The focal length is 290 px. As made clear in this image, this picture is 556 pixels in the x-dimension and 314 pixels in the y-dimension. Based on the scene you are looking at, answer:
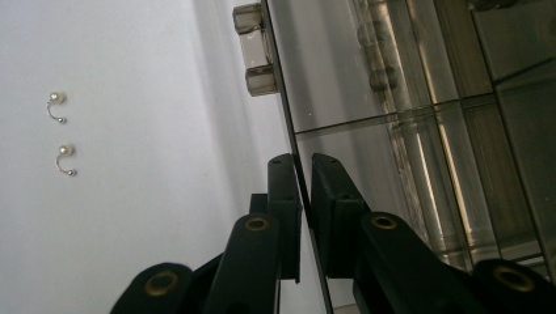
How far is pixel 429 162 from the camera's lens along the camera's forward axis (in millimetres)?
132

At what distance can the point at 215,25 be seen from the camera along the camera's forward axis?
0.160 meters

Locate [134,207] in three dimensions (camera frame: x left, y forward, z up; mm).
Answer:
(75, 149, -27)

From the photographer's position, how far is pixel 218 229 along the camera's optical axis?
0.150 metres

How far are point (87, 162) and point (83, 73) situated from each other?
49mm

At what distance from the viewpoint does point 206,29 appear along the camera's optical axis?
6.27 inches

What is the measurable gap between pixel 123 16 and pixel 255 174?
114mm

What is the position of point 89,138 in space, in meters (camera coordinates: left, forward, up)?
(0.100, 0.150, 0.010)

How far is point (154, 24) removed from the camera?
158 mm

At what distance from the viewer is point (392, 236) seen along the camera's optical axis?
64 mm

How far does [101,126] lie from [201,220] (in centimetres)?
7.3

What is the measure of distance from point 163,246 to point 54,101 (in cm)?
9.7

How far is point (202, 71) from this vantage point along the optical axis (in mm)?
157

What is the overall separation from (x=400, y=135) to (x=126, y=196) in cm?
14.7

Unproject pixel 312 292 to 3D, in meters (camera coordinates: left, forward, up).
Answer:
(-0.018, 0.148, -0.071)

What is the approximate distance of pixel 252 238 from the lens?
0.063m

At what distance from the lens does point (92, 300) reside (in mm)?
145

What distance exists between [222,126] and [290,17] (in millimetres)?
74
